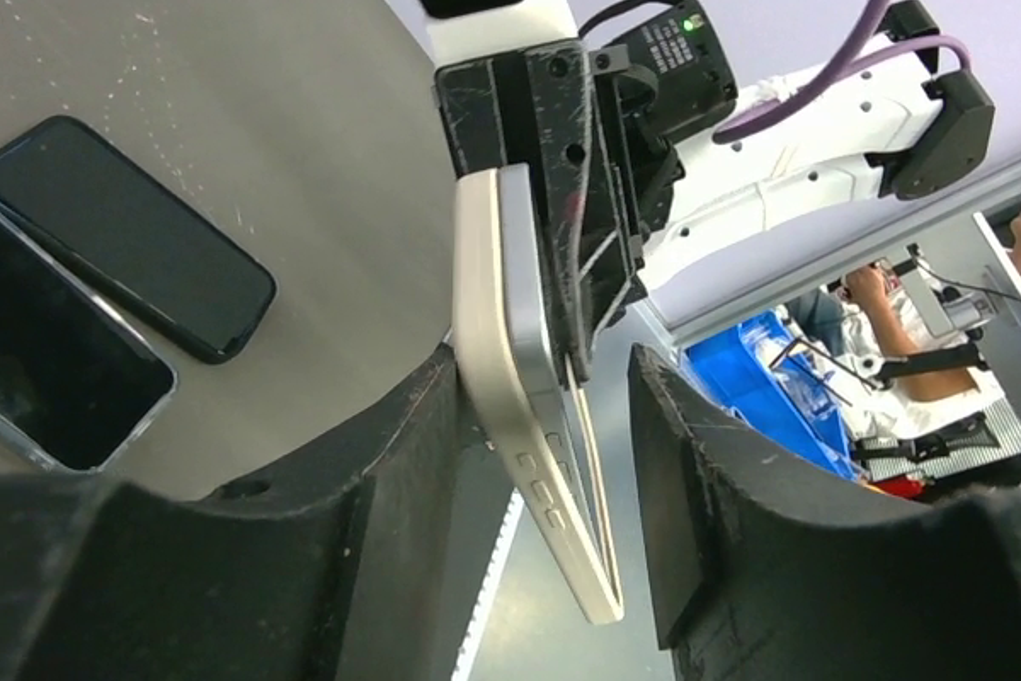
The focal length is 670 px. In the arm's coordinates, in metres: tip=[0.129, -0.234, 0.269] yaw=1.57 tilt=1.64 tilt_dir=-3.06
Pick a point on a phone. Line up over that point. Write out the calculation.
Phone: at (135, 242)
Where the gripper would land: (81, 621)
Error right in the image ~ -0.063 m, ignoring height (the point only appears right of the landing spot because of the viewpoint)
Error up in the image ~ 0.173 m
Image right, in the arm's axes = (cos(yaw), sin(yaw)) = (cos(1.57), sin(1.57)) = (0.001, 1.000)
Image up, in the arm's axes = (-sin(yaw), cos(yaw)) = (-1.000, 0.001)
Move = error right * image right + error up * image up = -0.063 * (0.001, 1.000) + 0.173 * (-1.000, 0.001) = (-0.173, -0.063) m
Goal = tip + move = (0.129, -0.234) + (-0.173, -0.063) = (-0.044, -0.297) m
Distance to move = sqrt((-0.173)**2 + (-0.063)**2) = 0.184 m
Lined up to begin with (within 0.02 m)? 0.184 >= 0.02, so no
